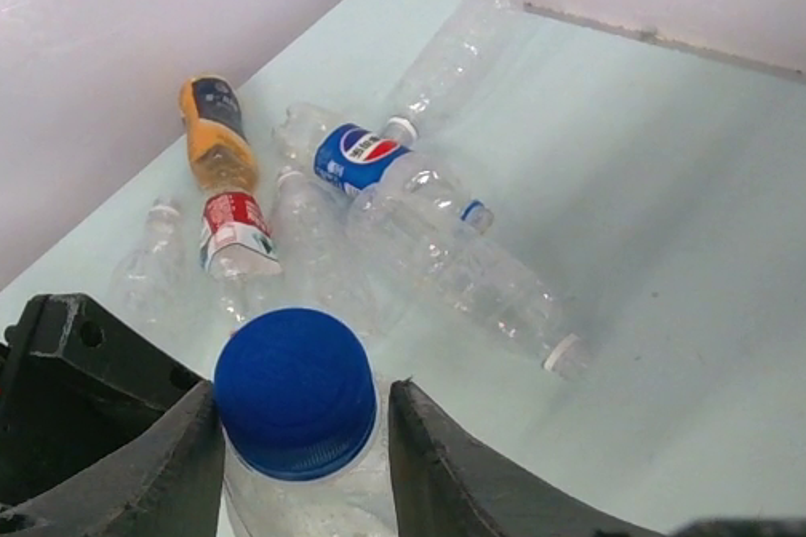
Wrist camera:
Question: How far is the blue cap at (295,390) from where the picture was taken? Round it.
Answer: ~0.12 meters

